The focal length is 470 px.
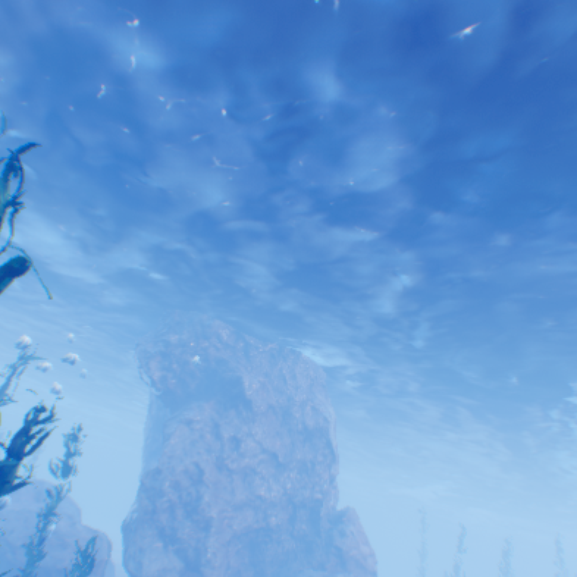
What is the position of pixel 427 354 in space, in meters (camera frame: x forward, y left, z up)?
(20.61, -6.22, -3.06)

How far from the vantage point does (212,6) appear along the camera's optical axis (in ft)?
31.8

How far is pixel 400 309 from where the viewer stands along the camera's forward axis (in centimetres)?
1773

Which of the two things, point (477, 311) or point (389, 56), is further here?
point (477, 311)

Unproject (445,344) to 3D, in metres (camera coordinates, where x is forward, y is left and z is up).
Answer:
(19.36, -6.55, -2.45)

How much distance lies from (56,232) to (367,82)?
13692 mm

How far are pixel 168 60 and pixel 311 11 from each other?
3.42 meters

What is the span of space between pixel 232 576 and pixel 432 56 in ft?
60.6

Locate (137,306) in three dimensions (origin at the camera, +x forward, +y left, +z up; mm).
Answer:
(23339, 7441, -1044)

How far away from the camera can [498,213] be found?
1242 centimetres

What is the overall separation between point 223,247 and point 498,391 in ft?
49.7

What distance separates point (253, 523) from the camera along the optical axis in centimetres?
1828

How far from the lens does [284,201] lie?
14.0 m

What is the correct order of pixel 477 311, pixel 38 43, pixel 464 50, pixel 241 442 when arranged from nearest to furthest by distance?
1. pixel 464 50
2. pixel 38 43
3. pixel 477 311
4. pixel 241 442

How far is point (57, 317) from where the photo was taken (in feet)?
90.8

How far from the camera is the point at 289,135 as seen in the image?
11.9 m

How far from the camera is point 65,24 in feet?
35.3

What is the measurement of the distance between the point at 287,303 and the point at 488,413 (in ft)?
46.7

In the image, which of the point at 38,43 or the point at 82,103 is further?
the point at 82,103

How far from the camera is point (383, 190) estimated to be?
41.6 feet

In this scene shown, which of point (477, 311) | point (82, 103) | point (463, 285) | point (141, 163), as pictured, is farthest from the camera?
point (477, 311)

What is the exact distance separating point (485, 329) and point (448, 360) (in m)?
3.51

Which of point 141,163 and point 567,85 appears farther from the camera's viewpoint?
point 141,163
